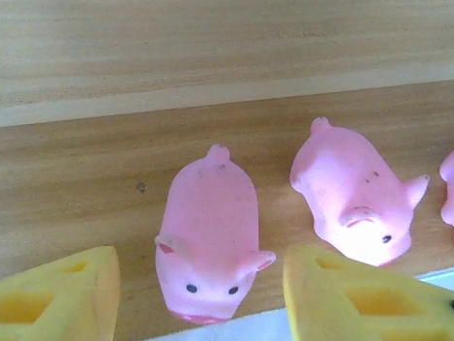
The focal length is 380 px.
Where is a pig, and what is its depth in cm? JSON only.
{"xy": [209, 226], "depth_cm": 10.6}
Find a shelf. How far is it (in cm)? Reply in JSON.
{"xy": [77, 37], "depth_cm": 16.5}
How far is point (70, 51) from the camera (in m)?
0.16
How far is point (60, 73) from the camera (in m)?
0.15
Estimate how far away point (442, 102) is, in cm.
17.3
